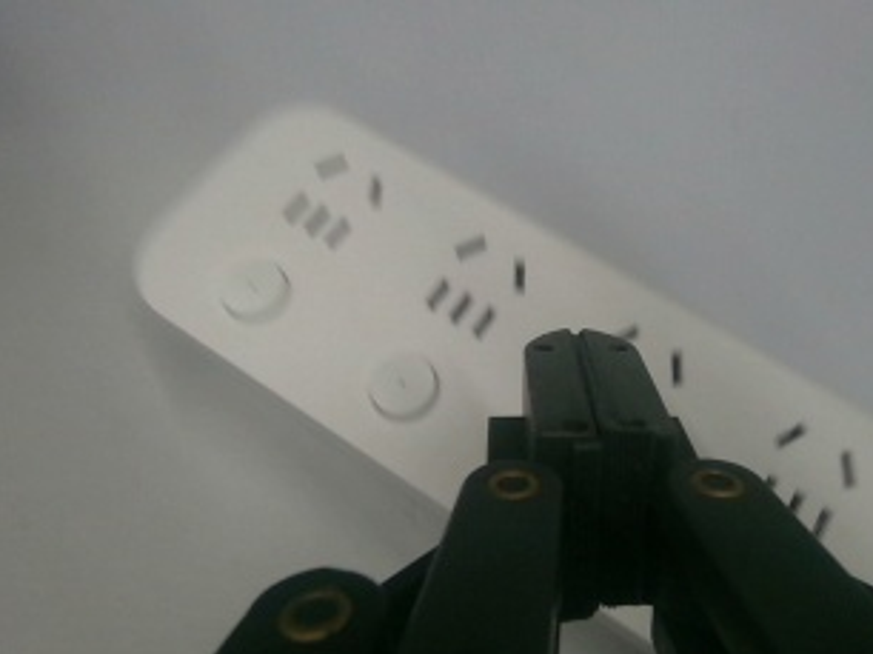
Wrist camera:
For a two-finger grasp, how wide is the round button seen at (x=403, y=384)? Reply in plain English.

Approximately 0.6 inches.

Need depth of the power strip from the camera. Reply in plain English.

The depth is 5.7 inches.

